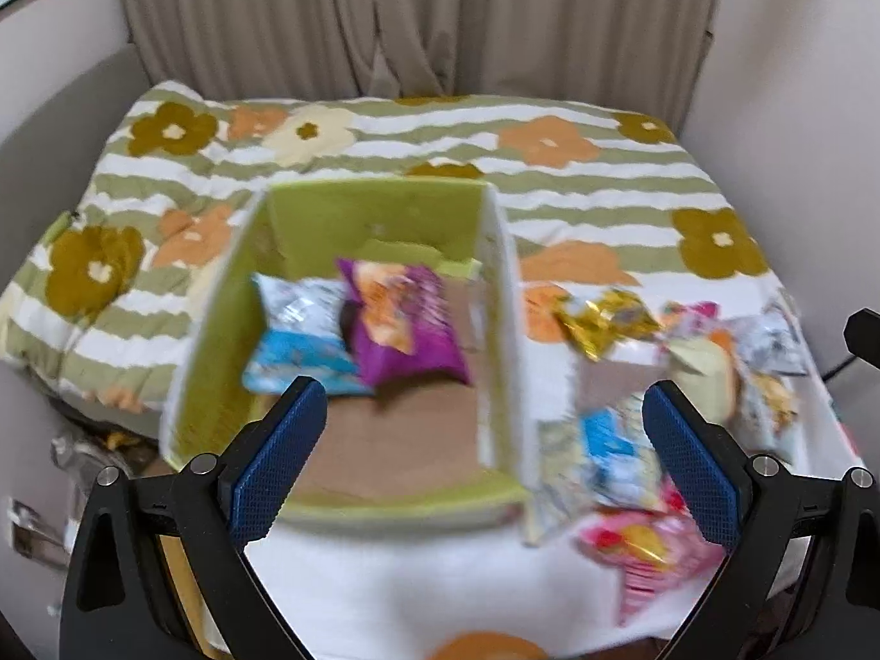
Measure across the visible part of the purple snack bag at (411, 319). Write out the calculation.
True size ≈ 8.4 cm
Opposite edges: (352, 329), (448, 314)
Apparent size = sqrt((448 - 352)^2 + (329 - 314)^2) = 97 px
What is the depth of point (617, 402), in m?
0.322
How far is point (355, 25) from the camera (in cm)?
99.7
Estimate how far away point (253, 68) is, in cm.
105.2
